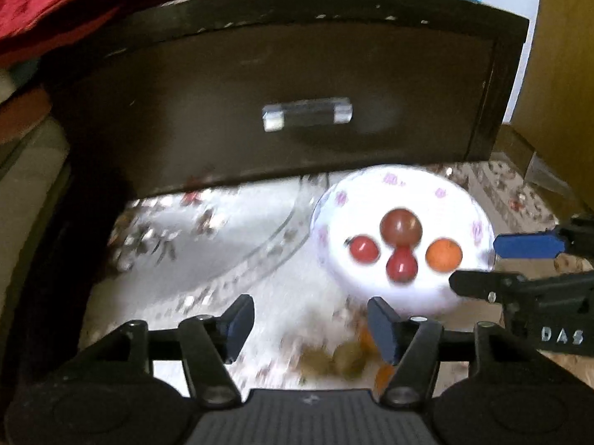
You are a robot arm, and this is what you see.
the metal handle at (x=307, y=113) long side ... 93 mm
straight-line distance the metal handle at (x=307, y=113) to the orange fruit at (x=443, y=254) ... 189 mm
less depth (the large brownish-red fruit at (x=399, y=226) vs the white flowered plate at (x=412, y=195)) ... The large brownish-red fruit
